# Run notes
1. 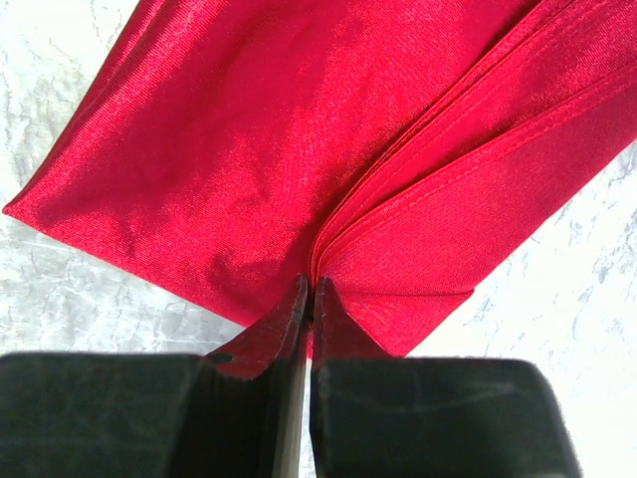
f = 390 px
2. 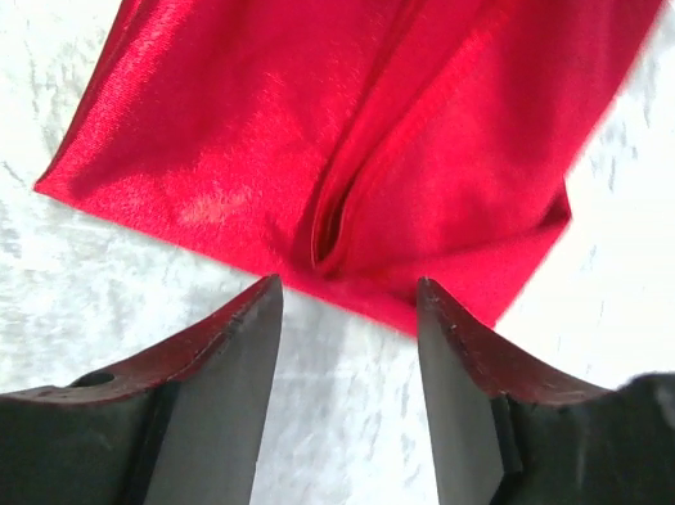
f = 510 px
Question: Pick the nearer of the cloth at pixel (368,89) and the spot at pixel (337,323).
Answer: The cloth at pixel (368,89).

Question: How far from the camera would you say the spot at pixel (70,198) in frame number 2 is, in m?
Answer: Around 0.157 m.

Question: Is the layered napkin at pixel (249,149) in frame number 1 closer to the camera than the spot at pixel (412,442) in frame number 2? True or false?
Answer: True.

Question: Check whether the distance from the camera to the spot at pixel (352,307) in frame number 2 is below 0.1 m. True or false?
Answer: False.

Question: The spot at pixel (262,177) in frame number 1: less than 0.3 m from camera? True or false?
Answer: True.

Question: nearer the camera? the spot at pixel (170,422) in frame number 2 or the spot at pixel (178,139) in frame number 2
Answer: The spot at pixel (170,422) in frame number 2.

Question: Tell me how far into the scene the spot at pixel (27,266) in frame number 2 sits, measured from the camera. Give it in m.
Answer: Around 0.167 m.

